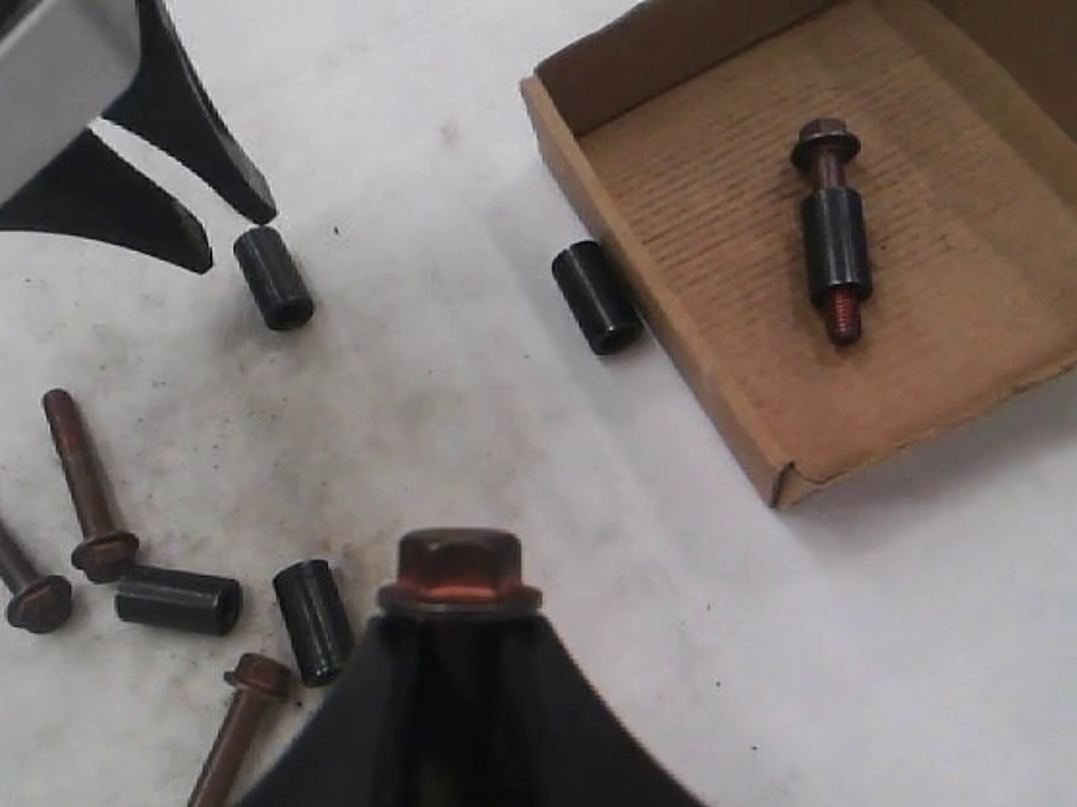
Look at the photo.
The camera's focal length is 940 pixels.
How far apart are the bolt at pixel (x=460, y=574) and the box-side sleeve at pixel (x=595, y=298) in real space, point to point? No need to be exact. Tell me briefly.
~8 inches
